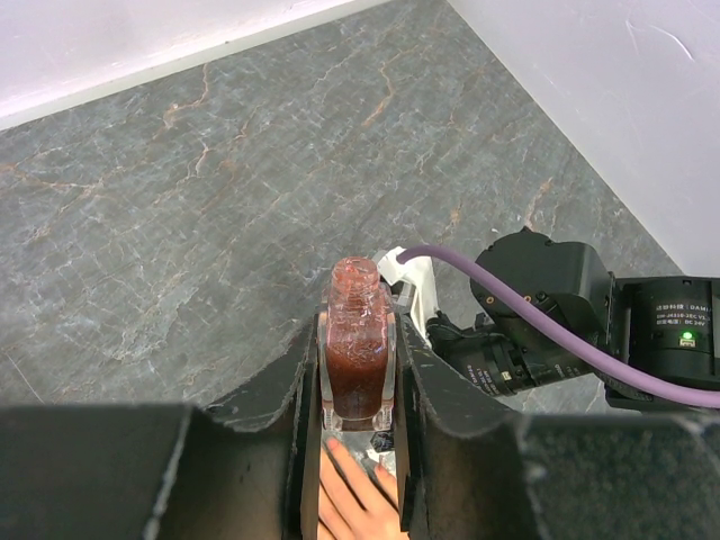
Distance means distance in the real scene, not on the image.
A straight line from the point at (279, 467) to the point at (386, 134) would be 56.2 centimetres long.
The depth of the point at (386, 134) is 58.1 centimetres.
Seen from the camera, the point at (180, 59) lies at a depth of 53.2 centimetres.
